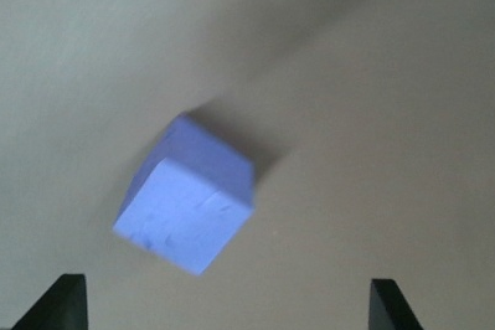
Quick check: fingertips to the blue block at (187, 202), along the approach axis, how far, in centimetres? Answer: ~11.0 cm
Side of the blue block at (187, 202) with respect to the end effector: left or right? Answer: Left
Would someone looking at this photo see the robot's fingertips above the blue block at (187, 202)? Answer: No
